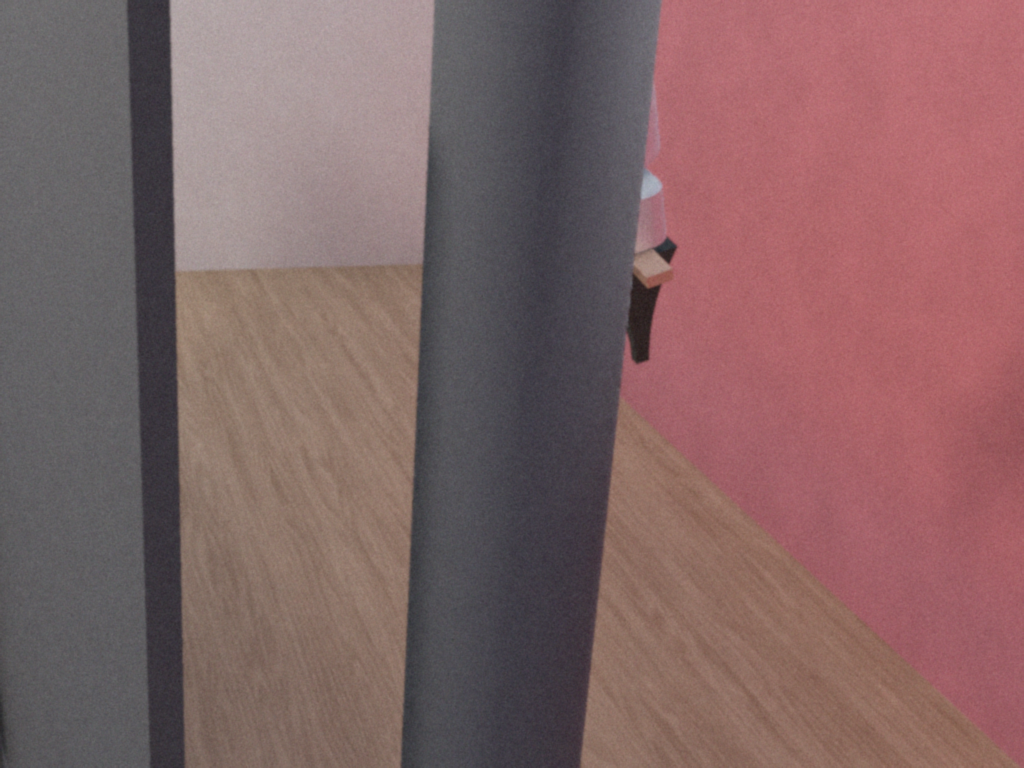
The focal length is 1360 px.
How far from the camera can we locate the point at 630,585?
94.1 cm

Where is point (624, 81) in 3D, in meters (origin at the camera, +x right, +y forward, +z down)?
(0.021, 0.253, -0.056)

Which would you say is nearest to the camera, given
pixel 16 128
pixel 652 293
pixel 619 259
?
pixel 619 259

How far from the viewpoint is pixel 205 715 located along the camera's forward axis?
768mm

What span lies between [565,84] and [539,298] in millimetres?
41

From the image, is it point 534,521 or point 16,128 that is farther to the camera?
point 16,128

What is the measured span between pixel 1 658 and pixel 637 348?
29.9cm

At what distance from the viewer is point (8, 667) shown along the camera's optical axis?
1.781ft

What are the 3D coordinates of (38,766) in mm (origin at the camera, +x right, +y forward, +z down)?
(-172, 492, 139)

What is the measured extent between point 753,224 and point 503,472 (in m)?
1.00

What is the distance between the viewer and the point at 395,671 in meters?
0.82

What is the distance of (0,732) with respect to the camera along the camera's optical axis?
0.58m

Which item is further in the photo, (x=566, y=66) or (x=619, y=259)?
(x=619, y=259)

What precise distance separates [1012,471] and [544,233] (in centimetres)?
75.8

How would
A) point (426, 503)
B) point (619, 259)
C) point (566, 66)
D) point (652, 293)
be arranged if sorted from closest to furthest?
1. point (566, 66)
2. point (619, 259)
3. point (426, 503)
4. point (652, 293)

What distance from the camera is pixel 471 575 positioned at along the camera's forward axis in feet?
0.94

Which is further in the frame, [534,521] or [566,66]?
[534,521]

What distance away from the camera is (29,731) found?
505 millimetres

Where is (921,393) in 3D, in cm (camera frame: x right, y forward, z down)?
(30.8, 102.0, 0.7)

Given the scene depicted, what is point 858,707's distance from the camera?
82.2cm

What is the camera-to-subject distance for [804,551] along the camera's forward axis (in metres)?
1.19

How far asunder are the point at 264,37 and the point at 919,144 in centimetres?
76.8

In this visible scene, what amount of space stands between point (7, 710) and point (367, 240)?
3.551ft
